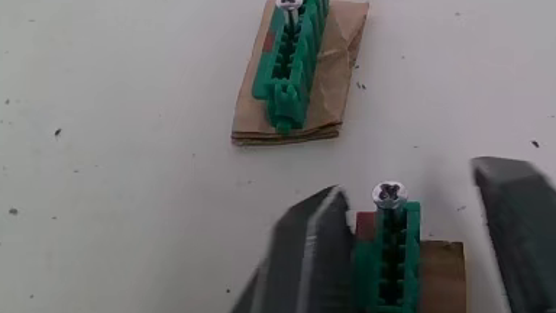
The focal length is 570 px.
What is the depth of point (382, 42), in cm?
14.0
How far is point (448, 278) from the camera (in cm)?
10.2
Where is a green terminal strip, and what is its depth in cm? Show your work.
Location: (284, 77)
Edge pixels: (265, 40), (317, 51)
Span in pixels = √((317 − 265)² + (51 − 40)²) = 53 px
Actual span ≈ 1.2 cm
Distance = focal length × actual span / span in pixels = 570 × 1.2 / 53 = 12.9 cm
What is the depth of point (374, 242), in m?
0.099
